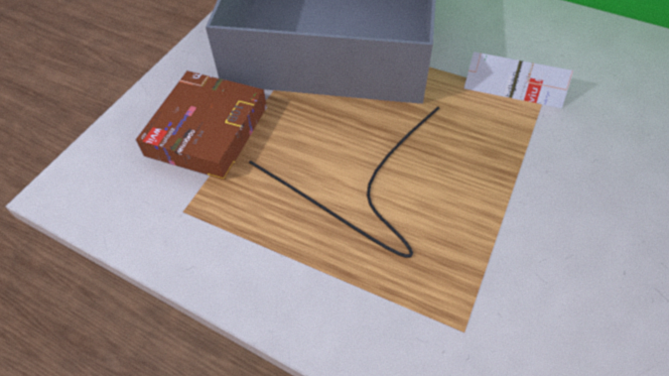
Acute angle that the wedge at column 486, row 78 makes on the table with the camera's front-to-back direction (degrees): 71 degrees
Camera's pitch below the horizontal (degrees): 55 degrees
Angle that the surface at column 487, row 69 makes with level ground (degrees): 52 degrees
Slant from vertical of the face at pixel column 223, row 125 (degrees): 90 degrees
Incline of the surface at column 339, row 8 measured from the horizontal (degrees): 0 degrees
